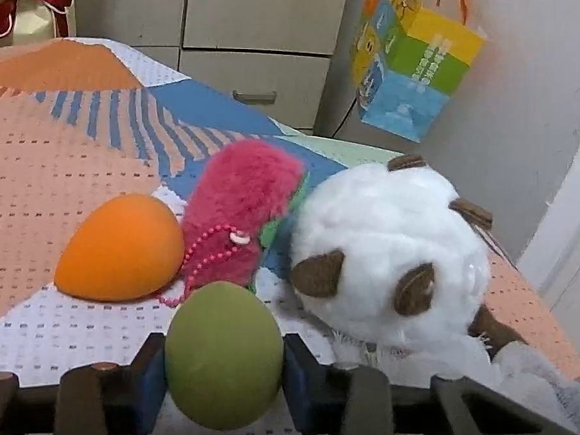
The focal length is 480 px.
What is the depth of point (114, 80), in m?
0.349
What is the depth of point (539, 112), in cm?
48.7
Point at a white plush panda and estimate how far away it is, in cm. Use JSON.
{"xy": [389, 248], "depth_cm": 15.6}
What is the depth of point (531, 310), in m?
0.226
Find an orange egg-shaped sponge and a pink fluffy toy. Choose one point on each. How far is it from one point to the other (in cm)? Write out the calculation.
Orange egg-shaped sponge: pixel (122, 248), depth ≈ 17.6 cm
Pink fluffy toy: pixel (247, 203), depth ≈ 18.1 cm
Offset across the image ≈ 5.0 cm
Depth offset = 18.1 - 17.6 = 0.5 cm
Distance = sqrt(offset across the image^2 + depth offset^2) = sqrt(5.0^2 + 0.5^2) = 5.0 cm
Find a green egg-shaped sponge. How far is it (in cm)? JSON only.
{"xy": [225, 354], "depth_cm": 12.5}
